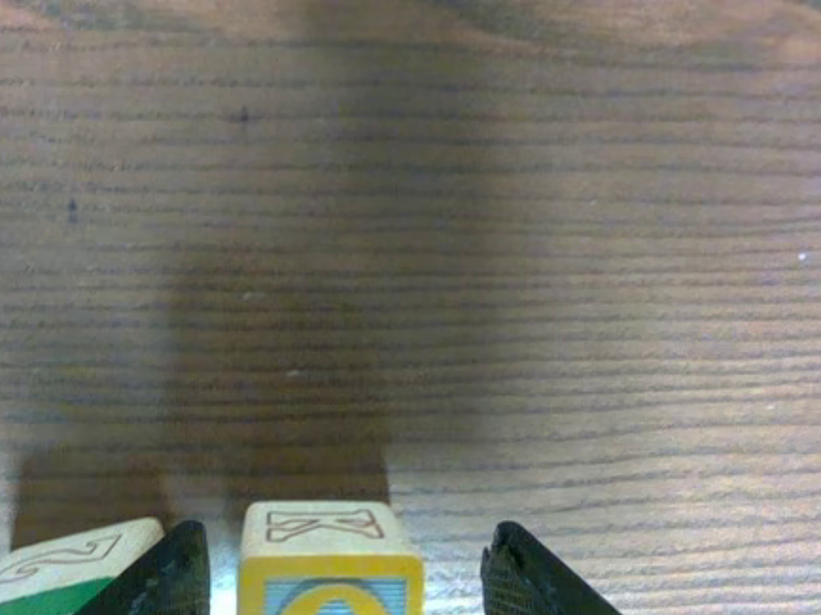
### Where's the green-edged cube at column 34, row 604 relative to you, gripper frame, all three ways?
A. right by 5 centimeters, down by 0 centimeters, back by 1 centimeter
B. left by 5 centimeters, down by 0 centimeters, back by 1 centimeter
B. left by 5 centimeters, down by 0 centimeters, back by 1 centimeter

